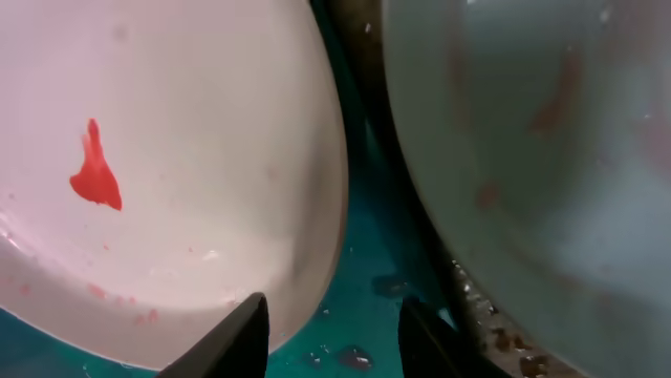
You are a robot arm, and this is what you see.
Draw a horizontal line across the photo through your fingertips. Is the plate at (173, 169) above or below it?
above

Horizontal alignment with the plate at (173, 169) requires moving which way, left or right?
left

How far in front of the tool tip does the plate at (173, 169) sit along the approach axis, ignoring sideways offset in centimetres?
3.1

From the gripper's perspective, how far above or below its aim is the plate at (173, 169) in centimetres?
3.0 up

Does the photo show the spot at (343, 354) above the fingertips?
no

